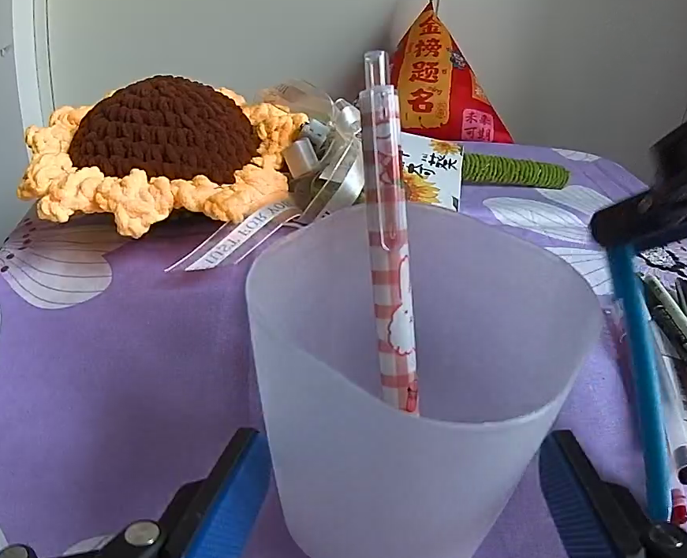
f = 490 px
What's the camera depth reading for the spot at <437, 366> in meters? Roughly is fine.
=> 0.14
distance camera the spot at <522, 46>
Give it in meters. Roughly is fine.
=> 0.61
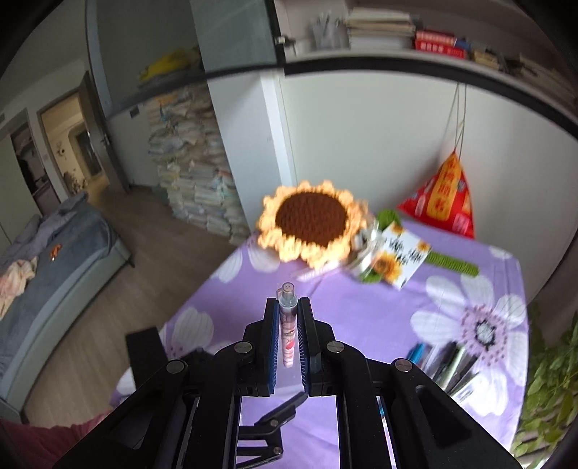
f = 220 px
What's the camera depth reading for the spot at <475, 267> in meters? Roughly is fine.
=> 0.28
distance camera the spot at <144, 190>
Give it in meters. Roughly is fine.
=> 2.35
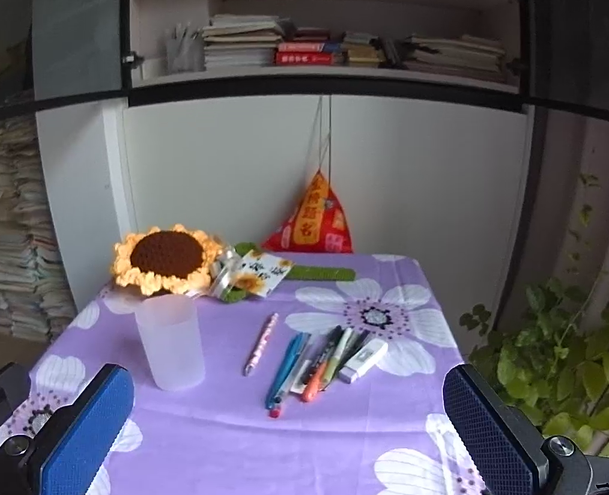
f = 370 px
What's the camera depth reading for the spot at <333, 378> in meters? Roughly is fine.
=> 0.42
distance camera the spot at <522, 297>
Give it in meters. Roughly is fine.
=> 0.95
